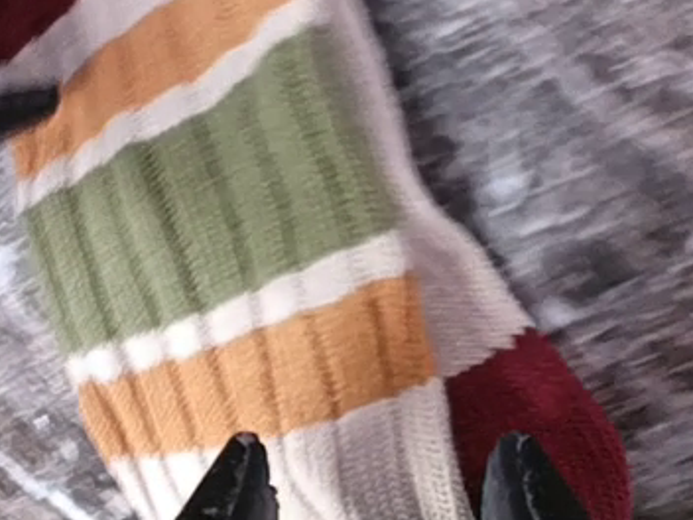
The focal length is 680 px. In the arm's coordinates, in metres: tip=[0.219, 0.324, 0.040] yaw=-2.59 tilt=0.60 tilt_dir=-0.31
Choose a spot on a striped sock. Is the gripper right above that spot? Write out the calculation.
Striped sock: at (251, 262)
Where the gripper would land: (425, 428)
Error right in the image ≈ -0.030 m
Error up in the image ≈ 0.021 m
Image right, in the arm's axes = (cos(yaw), sin(yaw)) = (cos(-2.59), sin(-2.59)) = (-0.852, -0.524)
Image up, in the arm's axes = (-sin(yaw), cos(yaw)) = (0.524, -0.852)
Move = error right × image right + error up × image up = -0.030 × (-0.852, -0.524) + 0.021 × (0.524, -0.852) = (0.037, -0.002) m
Target = tip + move = (0.219, 0.324) + (0.037, -0.002) = (0.256, 0.322) m
Distance to move = √(0.037² + (-0.002)²) = 0.037 m
Lined up (within 0.02 m)? 0.037 ≥ 0.02, so no
